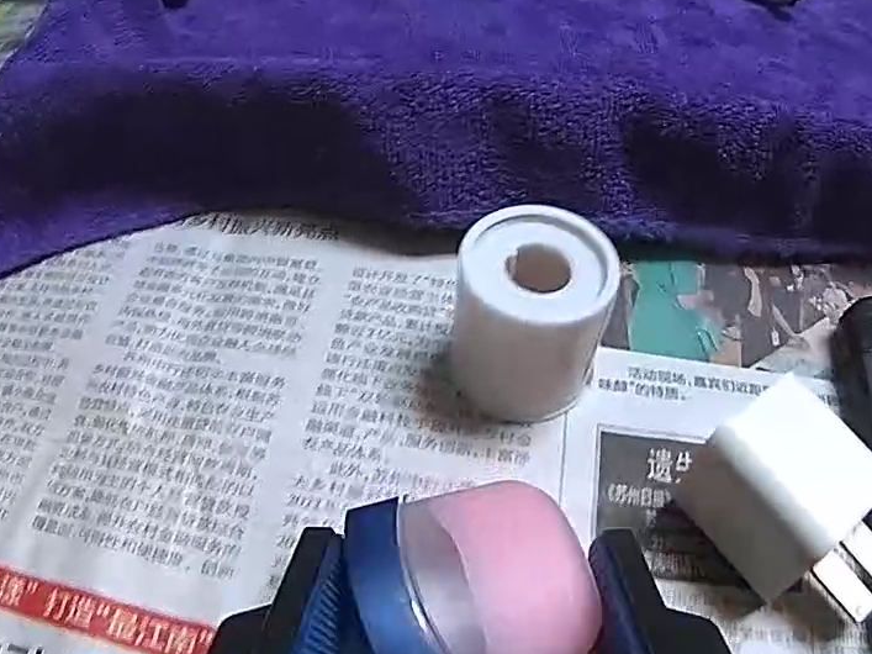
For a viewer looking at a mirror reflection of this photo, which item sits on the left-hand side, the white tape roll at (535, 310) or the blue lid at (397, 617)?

the white tape roll

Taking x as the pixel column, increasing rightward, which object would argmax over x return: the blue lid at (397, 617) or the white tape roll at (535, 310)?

the white tape roll

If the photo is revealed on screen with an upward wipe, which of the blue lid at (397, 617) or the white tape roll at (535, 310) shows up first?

the blue lid

